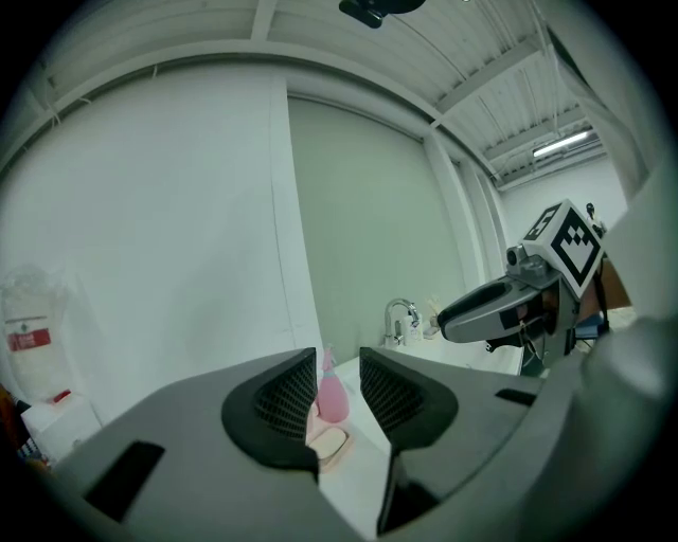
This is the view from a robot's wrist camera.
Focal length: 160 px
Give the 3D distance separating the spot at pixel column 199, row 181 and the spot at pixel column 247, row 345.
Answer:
Around 61.2 centimeters
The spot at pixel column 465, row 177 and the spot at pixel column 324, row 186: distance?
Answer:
Around 260.1 centimeters
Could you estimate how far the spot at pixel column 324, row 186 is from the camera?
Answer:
Around 83.4 centimeters
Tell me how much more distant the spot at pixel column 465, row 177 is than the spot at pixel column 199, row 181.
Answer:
Around 151.7 centimeters
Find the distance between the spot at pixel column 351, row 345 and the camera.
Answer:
Around 76.7 centimeters
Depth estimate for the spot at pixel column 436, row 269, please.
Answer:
Around 119.9 centimeters
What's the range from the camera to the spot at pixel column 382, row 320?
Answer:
Around 87.7 centimeters
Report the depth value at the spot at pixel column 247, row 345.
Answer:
Around 45.2 centimeters
